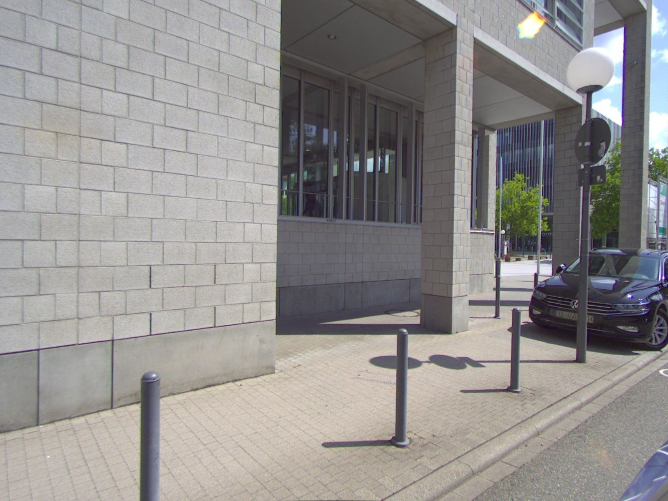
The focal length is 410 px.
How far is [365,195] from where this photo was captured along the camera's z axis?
895 centimetres

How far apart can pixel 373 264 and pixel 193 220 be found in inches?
226

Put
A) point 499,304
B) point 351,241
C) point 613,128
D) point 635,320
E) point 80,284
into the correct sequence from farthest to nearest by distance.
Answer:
point 499,304 > point 351,241 > point 635,320 > point 613,128 > point 80,284

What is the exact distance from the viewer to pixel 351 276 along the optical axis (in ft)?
28.6

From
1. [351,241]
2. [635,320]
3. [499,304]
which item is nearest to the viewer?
[635,320]

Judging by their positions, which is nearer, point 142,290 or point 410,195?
point 142,290

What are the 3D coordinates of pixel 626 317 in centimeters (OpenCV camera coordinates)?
(420, 92, 594)

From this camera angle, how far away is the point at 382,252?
9331 mm

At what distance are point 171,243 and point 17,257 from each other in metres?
1.11

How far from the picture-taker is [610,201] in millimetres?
40934

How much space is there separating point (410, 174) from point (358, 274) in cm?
285

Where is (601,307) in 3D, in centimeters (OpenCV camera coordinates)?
(403, 83, 621)

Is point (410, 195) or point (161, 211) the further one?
point (410, 195)

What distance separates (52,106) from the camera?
3.17 m

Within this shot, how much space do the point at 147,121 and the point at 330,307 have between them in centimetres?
548

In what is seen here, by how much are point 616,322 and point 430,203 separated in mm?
3196

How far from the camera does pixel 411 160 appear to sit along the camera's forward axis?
9972 millimetres

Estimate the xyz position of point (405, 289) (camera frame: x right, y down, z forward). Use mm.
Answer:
(1693, 900, 9817)

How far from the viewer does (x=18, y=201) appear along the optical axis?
3049 mm

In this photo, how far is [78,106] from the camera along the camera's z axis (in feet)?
10.8

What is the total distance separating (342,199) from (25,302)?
6139 mm

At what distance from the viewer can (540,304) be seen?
6.89 meters

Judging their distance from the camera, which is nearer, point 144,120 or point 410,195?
point 144,120
